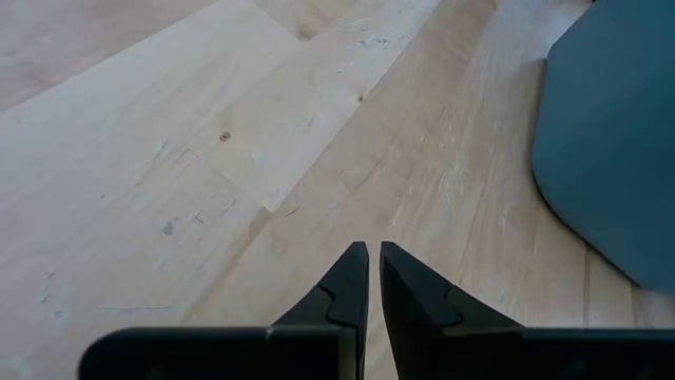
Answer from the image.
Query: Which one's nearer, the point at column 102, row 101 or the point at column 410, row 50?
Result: The point at column 102, row 101.
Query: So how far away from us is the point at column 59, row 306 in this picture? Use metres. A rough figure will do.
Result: 0.11 m.
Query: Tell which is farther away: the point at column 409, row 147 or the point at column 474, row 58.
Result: The point at column 474, row 58.
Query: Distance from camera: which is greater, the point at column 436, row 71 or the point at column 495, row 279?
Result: The point at column 436, row 71.
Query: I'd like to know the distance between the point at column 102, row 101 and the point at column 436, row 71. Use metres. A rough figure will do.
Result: 0.21 m.
